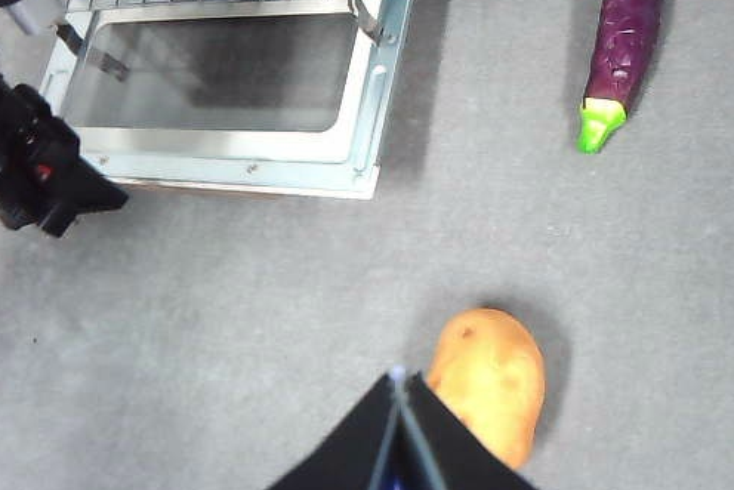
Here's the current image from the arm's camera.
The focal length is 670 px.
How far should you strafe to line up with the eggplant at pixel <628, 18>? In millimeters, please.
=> 130 millimeters right
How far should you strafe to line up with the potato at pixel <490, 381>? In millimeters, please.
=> 44 millimeters right
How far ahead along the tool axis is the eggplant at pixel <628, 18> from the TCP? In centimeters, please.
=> about 29.8 centimeters
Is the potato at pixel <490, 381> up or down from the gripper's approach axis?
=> down
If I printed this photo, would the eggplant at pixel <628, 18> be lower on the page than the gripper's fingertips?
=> no
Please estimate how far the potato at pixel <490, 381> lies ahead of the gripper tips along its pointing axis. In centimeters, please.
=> about 18.3 centimeters
